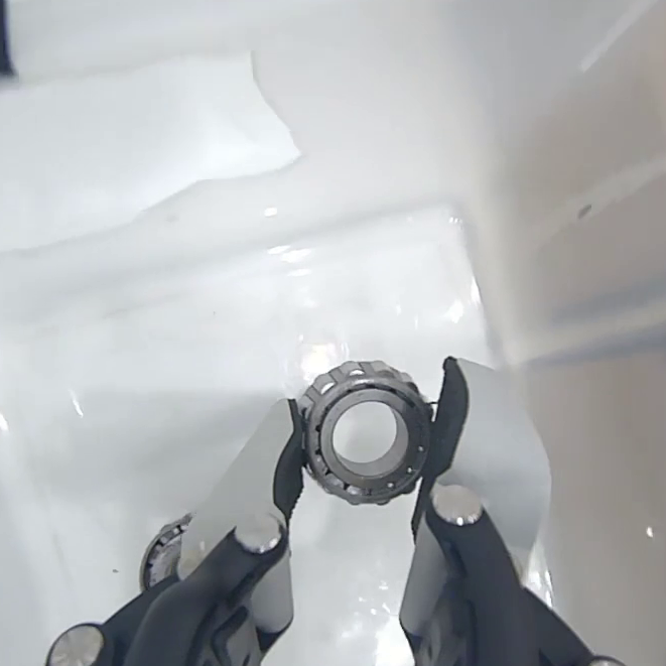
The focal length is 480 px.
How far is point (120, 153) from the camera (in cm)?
9.0
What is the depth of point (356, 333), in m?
0.16
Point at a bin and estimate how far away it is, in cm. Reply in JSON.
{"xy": [547, 167], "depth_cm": 12.4}
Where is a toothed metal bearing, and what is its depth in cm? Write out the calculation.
Location: (346, 386)
Endpoints: (363, 362), (369, 503)
Apparent span = √((369 - 363)² + (503 - 362)²) = 141 px
Physical span ≈ 3.6 cm
Distance = focal length · physical span / apparent span = 480 · 3.6 / 141 = 12.3 cm
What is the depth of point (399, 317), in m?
0.17
